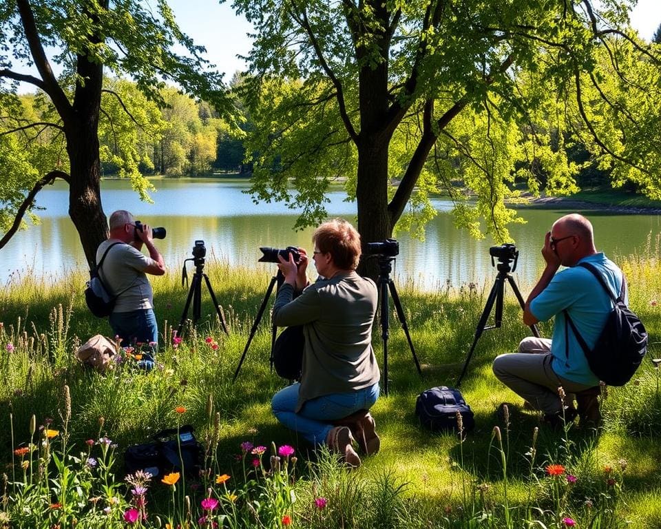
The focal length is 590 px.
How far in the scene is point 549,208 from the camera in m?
38.3

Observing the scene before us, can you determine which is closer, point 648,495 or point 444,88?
point 648,495

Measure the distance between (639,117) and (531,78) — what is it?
1516 mm

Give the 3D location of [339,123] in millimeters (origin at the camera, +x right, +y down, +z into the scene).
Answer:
(142, -2147, 8922)

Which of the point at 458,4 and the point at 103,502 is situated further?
the point at 458,4

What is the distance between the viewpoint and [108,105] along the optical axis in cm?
1056

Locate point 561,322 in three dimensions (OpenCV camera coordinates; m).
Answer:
(1.37, 0.34, 3.47)

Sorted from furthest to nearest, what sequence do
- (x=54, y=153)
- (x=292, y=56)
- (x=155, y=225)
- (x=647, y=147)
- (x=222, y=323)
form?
(x=155, y=225), (x=54, y=153), (x=292, y=56), (x=647, y=147), (x=222, y=323)

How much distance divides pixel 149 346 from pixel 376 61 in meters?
3.75

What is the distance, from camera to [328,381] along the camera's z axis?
3.21 metres

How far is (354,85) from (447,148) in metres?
2.01

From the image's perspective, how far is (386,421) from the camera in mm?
3854

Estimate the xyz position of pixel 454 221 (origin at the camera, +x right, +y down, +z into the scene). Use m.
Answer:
(2.36, -0.82, 11.19)

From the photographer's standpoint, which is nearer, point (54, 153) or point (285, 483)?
point (285, 483)

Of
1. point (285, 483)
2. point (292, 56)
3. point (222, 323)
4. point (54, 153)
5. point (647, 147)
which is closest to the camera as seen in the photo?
point (285, 483)

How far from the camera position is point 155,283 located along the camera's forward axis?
31.9 ft

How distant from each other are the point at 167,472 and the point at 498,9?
4.84 m

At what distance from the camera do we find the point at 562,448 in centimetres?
293

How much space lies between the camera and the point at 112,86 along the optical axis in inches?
448

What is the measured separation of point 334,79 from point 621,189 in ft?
131

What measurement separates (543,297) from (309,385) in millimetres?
1430

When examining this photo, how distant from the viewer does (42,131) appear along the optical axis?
385 inches

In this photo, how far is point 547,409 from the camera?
11.8ft
